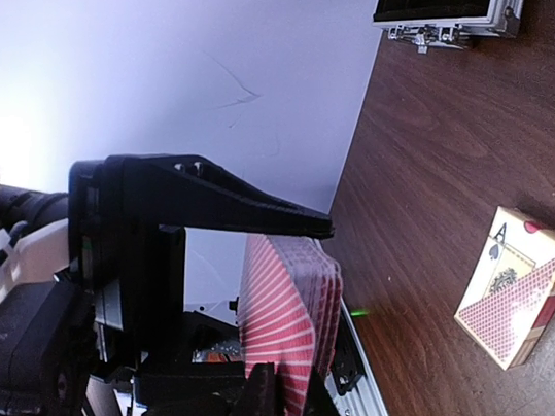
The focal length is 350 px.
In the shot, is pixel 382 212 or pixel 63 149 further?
pixel 63 149

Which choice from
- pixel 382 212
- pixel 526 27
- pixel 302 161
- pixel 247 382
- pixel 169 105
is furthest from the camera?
pixel 302 161

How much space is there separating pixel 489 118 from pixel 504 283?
13.0 cm

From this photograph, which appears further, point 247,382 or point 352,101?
point 352,101

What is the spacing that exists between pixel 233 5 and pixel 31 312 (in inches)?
18.41

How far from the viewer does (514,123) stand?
21.1 cm

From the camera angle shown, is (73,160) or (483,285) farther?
(73,160)

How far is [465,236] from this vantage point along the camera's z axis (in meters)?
0.259

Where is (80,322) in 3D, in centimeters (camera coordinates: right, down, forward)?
(-5.3, 3.2, 8.1)

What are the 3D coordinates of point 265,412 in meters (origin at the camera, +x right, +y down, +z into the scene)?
(-0.003, 0.047, 0.071)

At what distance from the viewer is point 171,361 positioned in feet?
0.463

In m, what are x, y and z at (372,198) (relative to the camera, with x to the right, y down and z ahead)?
(0.118, -0.012, 0.427)

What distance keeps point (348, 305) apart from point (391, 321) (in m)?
0.112

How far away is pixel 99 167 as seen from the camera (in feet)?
0.390

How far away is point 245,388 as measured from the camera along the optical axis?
79 mm

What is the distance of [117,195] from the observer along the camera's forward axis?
0.119 metres

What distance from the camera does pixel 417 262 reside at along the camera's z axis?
0.321 m

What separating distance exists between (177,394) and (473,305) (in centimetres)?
20.1

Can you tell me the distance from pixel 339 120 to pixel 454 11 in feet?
1.044

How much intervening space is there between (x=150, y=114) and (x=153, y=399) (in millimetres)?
450

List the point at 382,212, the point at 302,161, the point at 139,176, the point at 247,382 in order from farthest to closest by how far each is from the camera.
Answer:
the point at 302,161 → the point at 382,212 → the point at 139,176 → the point at 247,382

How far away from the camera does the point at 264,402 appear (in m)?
0.074

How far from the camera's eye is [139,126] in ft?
1.647
